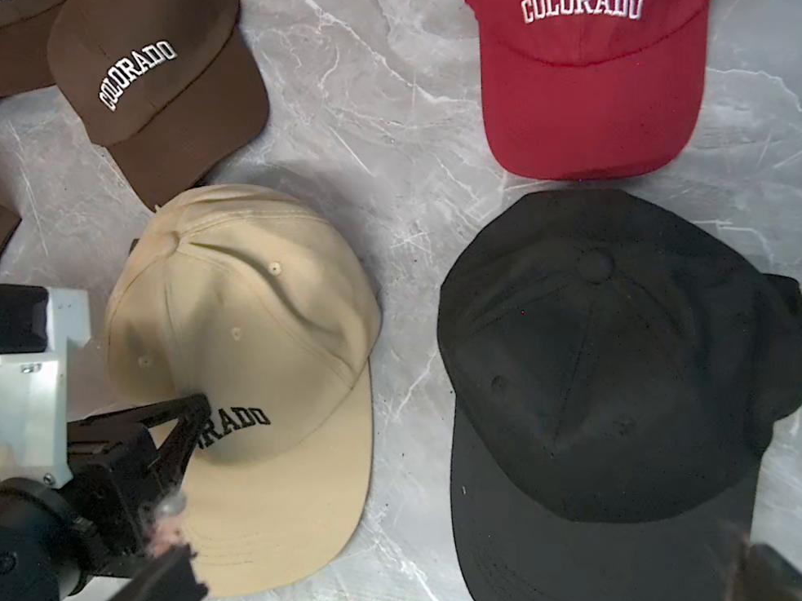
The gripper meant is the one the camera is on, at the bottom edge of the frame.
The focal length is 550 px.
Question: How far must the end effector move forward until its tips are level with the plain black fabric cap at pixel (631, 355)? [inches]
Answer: 5.7 inches.

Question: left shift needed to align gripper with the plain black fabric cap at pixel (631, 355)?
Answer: No.

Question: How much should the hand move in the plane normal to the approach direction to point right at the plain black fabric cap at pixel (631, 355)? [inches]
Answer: 2.9 inches right, 2.3 inches down.

